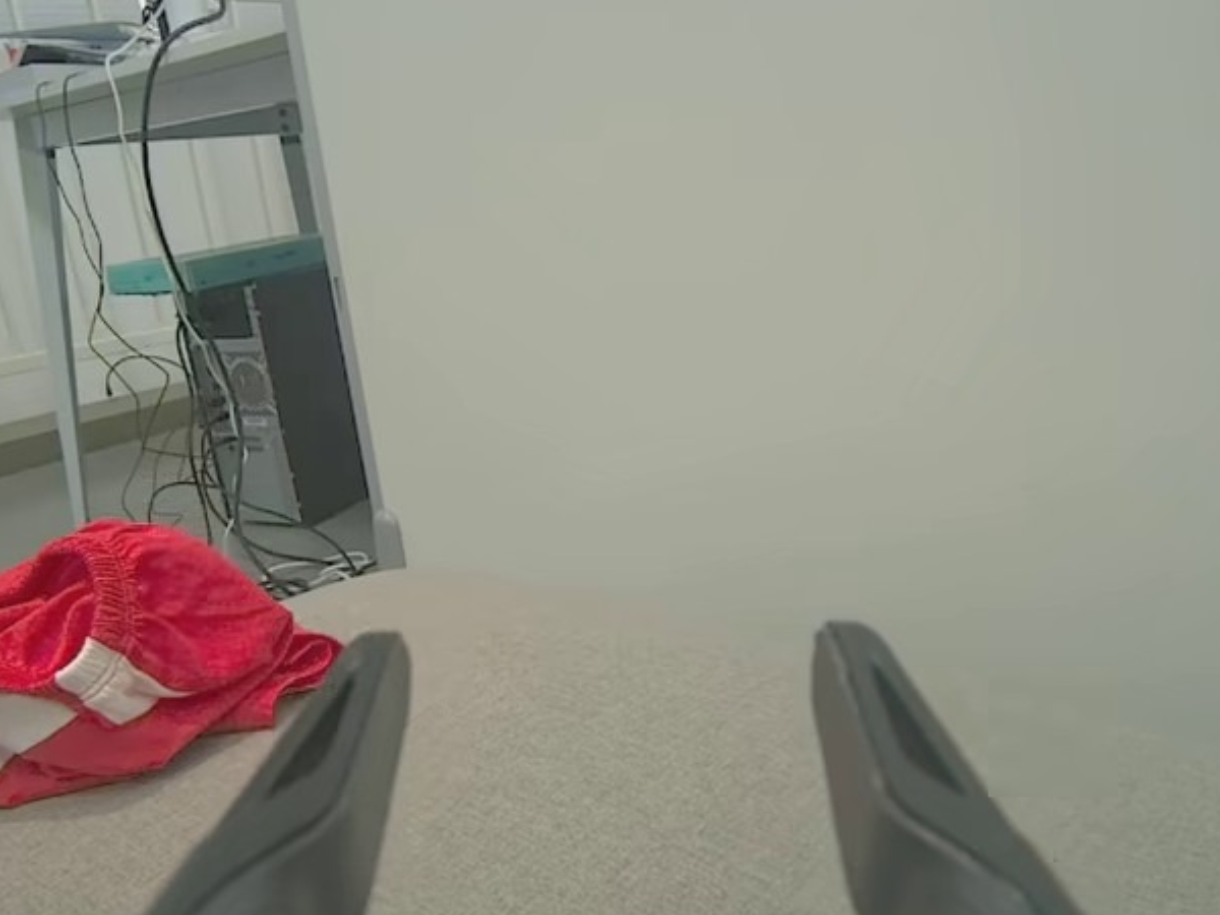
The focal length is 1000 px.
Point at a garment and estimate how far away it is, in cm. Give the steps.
Pixel: (90, 651)
Edge pixels: (24, 561), (108, 784)
Size in the image = √((108 - 24)² + (784 - 561)²) = 238 px
Actual size ≈ 9.5 cm
Distance = focal length · actual size / size in the image = 1000 · 9.5 / 238 = 39.9 cm
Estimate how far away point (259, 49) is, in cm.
102.1
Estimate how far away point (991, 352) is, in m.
0.648
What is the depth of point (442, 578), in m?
0.610
